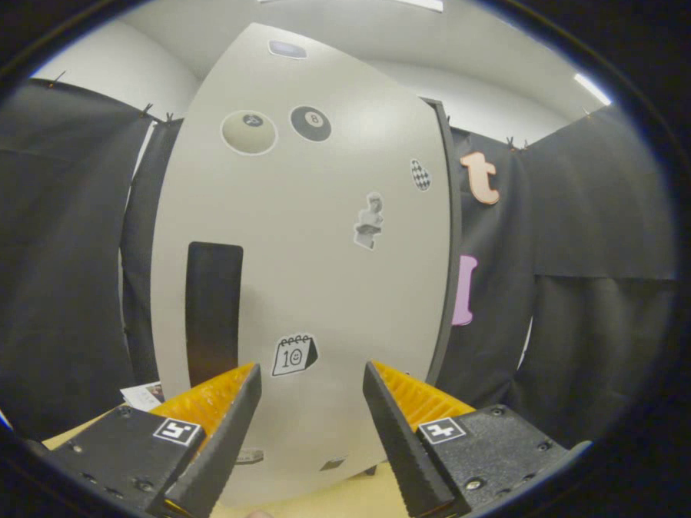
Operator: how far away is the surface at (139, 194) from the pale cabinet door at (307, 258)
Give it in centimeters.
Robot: A straight line from the pale cabinet door at (307, 258) to the surface at (139, 194) would be 110.0 centimeters long.
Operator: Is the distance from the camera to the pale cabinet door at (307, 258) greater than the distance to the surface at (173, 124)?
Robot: Nope.
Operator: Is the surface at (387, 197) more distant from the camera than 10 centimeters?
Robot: Yep.
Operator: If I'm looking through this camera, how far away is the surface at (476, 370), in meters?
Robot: The distance from the camera to the surface at (476, 370) is 0.916 meters.
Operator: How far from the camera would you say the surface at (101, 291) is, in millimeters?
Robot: In this image, the depth of the surface at (101, 291) is roughly 634 millimeters.
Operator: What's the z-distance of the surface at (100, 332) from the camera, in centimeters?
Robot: The surface at (100, 332) is at a depth of 59.8 centimeters.
